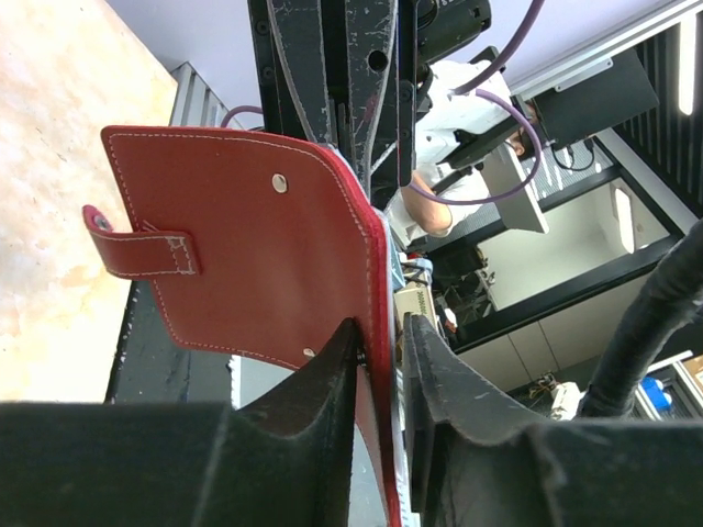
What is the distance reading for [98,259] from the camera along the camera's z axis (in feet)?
1.241

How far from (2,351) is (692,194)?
4.772 m

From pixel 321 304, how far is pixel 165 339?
28.0 cm

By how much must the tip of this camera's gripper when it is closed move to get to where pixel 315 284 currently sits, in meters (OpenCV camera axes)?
(-0.023, -0.012, 0.012)

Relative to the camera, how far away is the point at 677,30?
122.17 inches

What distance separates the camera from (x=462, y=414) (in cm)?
7.7

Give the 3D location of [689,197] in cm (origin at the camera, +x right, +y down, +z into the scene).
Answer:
(294.3, -57.9, 389.2)

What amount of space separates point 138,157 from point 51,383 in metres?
0.194

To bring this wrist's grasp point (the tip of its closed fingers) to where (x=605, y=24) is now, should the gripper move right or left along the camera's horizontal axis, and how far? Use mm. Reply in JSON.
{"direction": "right", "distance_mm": 396}

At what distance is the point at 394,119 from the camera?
21.9 cm

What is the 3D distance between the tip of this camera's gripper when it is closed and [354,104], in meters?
0.091

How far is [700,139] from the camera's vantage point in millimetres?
3397

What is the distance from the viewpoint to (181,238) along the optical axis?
187 mm

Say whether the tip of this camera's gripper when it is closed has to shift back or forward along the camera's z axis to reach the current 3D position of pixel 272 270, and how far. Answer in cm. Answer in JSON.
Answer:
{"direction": "forward", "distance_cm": 2.8}

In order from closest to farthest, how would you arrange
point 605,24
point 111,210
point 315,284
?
point 315,284, point 111,210, point 605,24

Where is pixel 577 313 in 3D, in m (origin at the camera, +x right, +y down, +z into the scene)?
(2.060, 0.456, 4.174)

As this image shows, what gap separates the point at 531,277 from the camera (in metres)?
4.984

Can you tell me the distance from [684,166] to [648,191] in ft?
1.278

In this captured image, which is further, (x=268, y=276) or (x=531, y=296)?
(x=531, y=296)

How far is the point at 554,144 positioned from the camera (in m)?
0.914

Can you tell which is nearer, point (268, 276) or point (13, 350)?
point (268, 276)

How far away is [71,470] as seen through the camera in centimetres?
3.2

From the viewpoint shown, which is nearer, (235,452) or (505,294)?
(235,452)

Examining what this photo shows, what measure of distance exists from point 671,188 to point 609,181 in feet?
2.423

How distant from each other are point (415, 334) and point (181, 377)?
32.1 centimetres

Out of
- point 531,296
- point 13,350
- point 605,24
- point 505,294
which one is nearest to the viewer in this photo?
point 13,350

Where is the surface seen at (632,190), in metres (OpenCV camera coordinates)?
(2.670, -0.695, 4.302)
